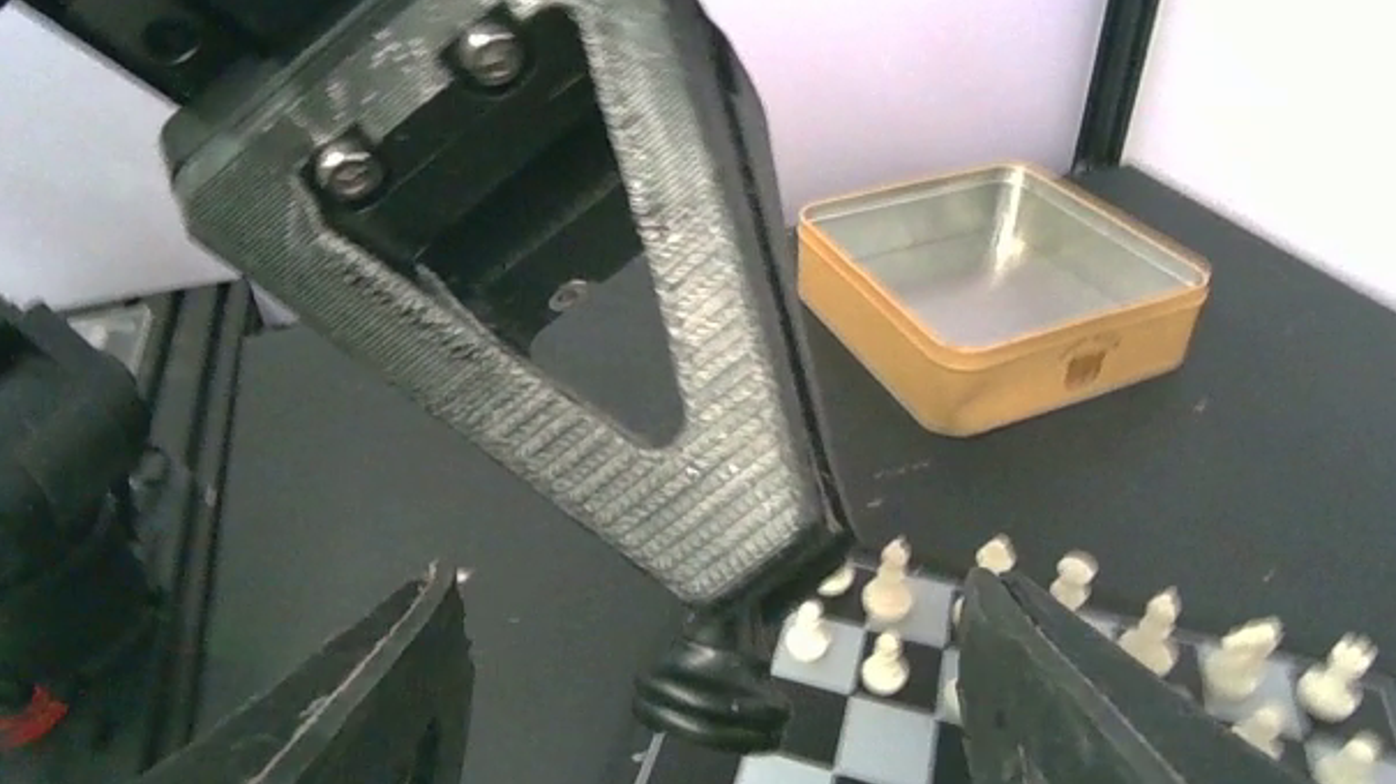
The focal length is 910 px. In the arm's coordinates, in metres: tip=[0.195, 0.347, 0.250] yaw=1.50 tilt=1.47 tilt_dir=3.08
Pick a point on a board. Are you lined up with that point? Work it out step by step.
Board: pixel (864, 782)
Where the gripper would land if it went straight down: (713, 625)
Gap right in the image: about 0.050 m
Gap up in the image: about 0.115 m (as if seen from straight overhead; perspective puts the point's pixel below the landing spot)
Image right, in the arm's axes = (cos(yaw), sin(yaw)) = (cos(1.50), sin(1.50)) = (0.071, 0.997)
Image up, in the arm's axes = (-sin(yaw), cos(yaw)) = (-0.997, 0.071)
Move = gap right * image right + gap up * image up = 0.050 * (0.071, 0.997) + 0.115 * (-0.997, 0.071) = (-0.111, 0.058) m
Goal = tip + move = (0.195, 0.347) + (-0.111, 0.058) = (0.084, 0.405) m
Distance to move = sqrt((-0.111)^2 + 0.058^2) = 0.125 m
Lined up (within 0.02 m)? 0.125 >= 0.02, so no
